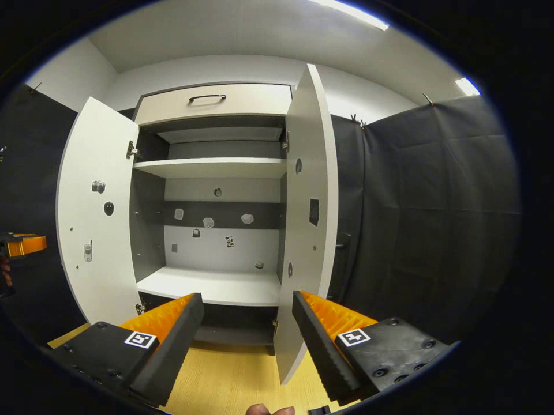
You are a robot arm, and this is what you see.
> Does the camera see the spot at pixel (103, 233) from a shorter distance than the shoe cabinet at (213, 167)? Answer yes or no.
yes
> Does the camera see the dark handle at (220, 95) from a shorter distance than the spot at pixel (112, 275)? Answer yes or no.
no
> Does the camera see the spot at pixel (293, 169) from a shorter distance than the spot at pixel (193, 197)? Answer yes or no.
yes
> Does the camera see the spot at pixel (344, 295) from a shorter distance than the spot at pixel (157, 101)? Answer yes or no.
no
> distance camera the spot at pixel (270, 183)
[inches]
32.4
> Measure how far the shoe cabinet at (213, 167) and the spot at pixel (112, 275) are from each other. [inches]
19.3
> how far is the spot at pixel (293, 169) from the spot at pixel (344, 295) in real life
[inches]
45.7
